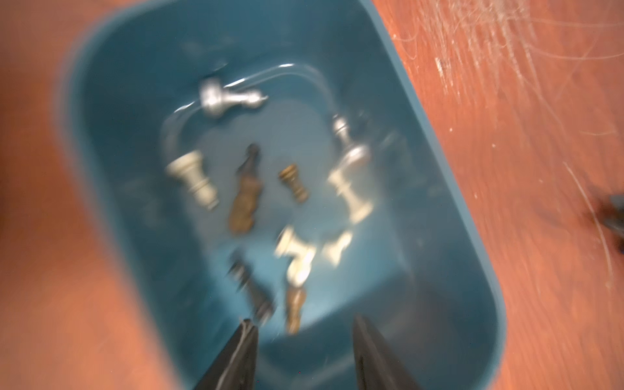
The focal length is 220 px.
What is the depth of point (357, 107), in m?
0.174
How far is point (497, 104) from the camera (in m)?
0.200
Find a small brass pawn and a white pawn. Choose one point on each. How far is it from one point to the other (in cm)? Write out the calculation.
Small brass pawn: at (289, 175), depth ≈ 17.3 cm
White pawn: at (185, 168), depth ≈ 15.9 cm
Gap across the image ≈ 7.5 cm
Depth gap = 17.3 - 15.9 = 1.4 cm
Straight-line distance = √(gap across the image² + depth gap²) = √(7.5² + 1.4²) = 7.6 cm
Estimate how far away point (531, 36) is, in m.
0.206
